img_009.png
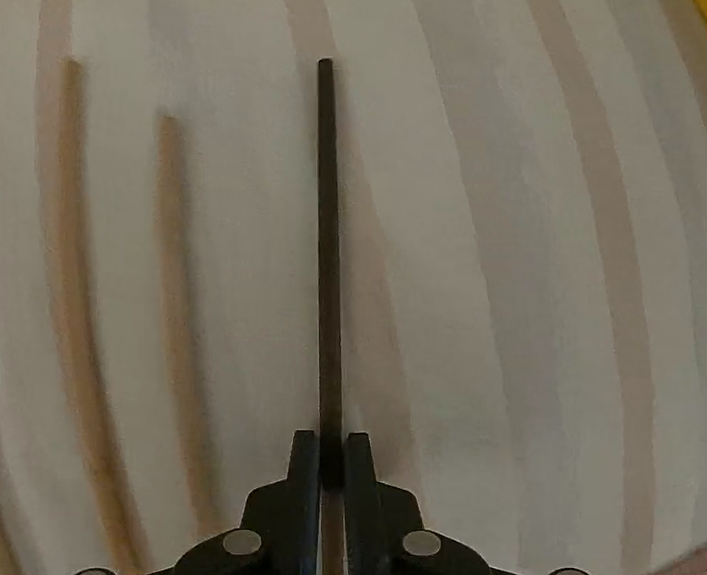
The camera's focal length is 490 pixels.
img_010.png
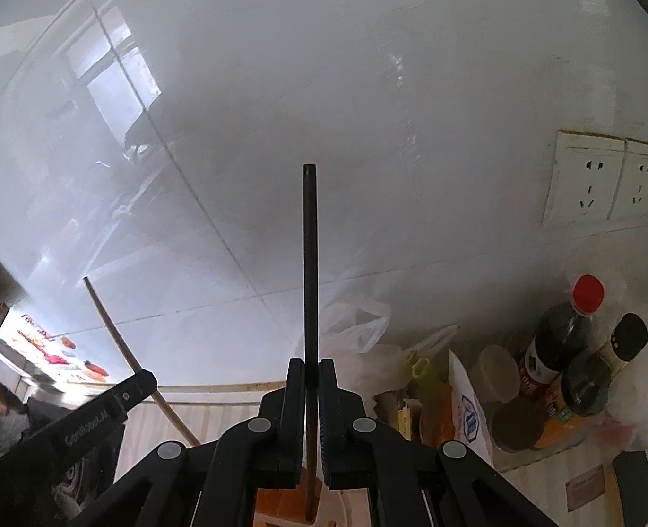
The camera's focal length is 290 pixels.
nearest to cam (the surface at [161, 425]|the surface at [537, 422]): the surface at [537, 422]
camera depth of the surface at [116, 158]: 163 millimetres
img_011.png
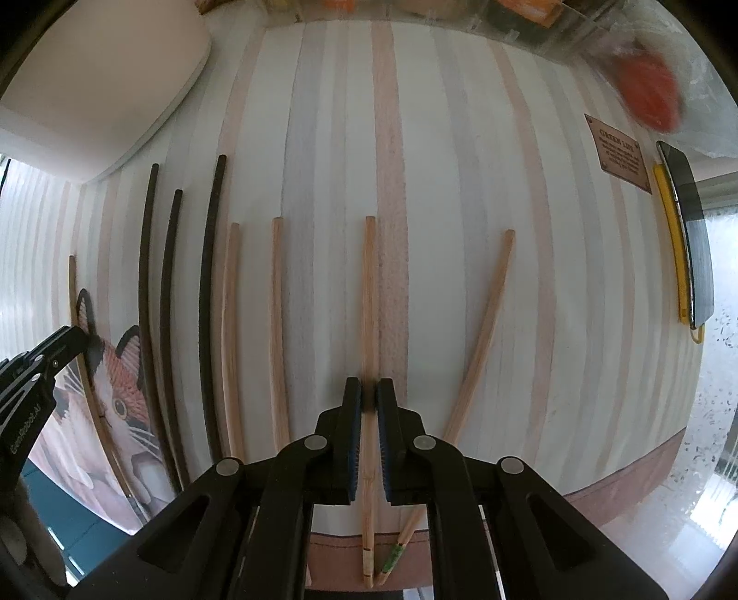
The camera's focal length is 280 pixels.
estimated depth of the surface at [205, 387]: 126 millimetres
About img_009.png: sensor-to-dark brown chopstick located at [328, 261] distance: 109 millimetres
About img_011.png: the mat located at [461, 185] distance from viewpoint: 119 millimetres
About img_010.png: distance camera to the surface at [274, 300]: 264 millimetres
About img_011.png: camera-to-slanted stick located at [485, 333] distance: 126 millimetres
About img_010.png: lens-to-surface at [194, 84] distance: 140 millimetres
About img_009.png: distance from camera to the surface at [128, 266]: 106 millimetres
